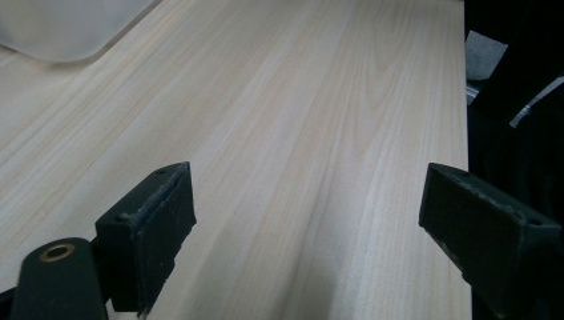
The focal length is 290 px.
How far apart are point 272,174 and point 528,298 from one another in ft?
0.359

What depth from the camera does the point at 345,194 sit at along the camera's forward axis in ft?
0.504

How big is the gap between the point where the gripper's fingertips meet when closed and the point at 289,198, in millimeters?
35

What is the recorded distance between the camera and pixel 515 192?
22.8cm

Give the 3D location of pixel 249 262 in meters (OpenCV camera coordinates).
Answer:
(-0.014, 0.044, 0.126)

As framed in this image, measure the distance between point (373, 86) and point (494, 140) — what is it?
175 millimetres

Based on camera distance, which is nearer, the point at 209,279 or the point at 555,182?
the point at 209,279

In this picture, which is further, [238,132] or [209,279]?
[238,132]

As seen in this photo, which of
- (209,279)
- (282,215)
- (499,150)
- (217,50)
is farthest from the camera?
(499,150)

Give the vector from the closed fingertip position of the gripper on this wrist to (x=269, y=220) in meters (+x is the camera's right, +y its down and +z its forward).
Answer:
(-0.016, 0.021, 0.024)

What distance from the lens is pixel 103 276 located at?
62mm

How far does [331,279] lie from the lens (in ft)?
0.424

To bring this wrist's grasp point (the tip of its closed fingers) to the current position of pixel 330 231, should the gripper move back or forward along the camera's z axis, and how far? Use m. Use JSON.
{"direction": "forward", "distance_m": 0.027}

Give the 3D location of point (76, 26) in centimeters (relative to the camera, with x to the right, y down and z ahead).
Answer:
(-10.0, -6.5, 13.9)

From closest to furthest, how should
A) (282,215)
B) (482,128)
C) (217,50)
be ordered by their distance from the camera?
(282,215) < (217,50) < (482,128)

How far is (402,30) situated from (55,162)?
26.7 cm

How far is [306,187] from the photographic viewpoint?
151 mm

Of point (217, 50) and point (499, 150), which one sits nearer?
point (217, 50)

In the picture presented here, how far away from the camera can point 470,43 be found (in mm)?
1504

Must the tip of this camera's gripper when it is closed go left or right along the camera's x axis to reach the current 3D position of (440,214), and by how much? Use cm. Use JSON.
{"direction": "right", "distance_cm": 3.7}

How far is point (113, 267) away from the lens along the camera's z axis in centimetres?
6.2

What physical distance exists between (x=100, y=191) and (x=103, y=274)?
0.264 ft

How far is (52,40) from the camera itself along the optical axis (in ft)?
0.455

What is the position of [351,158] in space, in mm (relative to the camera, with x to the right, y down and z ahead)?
(40, -1, 167)

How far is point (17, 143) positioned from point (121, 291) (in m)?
0.116

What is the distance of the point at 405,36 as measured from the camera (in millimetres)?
246

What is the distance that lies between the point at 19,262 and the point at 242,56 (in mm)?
154
